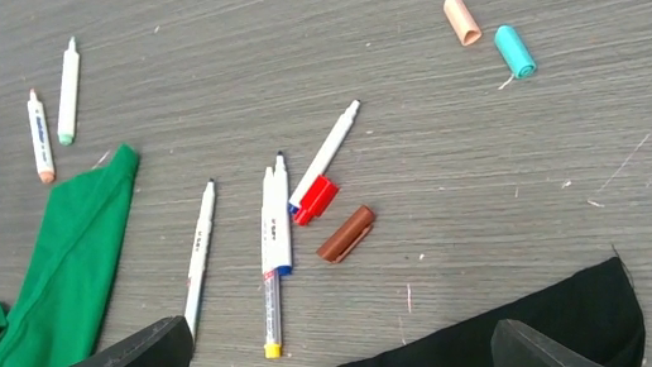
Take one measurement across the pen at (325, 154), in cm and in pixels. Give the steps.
True size ≈ 8.3 cm
Endpoints: (290, 211), (358, 101)
Size in pixels = sqrt((358 - 290)^2 + (211 - 101)^2) = 129 px
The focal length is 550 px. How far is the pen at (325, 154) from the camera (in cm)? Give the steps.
Distance from the camera = focal length * true size / size in pixels = 550 * 8.3 / 129 = 35.4 cm
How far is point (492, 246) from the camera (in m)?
0.30
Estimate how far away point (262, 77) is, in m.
0.40
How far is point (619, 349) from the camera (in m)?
0.24
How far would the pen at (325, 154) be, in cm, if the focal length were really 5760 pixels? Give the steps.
Distance from the camera = focal length * true size / size in pixels = 5760 * 8.3 / 129 = 370.6 cm
